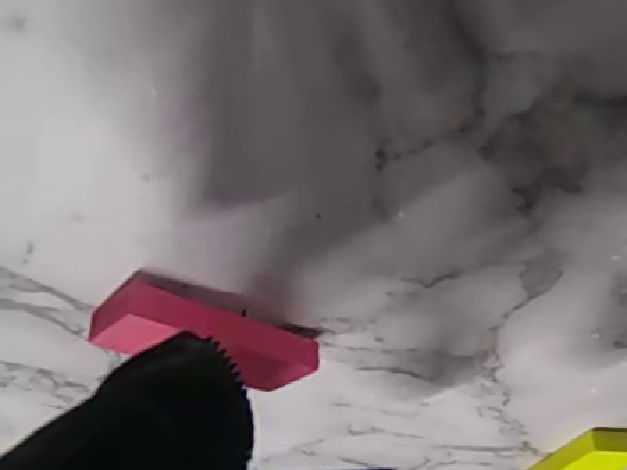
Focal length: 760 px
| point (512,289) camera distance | 15.1 cm |
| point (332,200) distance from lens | 12.6 cm |
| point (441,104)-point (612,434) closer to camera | Point (441,104) |
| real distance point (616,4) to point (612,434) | 15.8 cm |
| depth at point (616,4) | 9.7 cm |
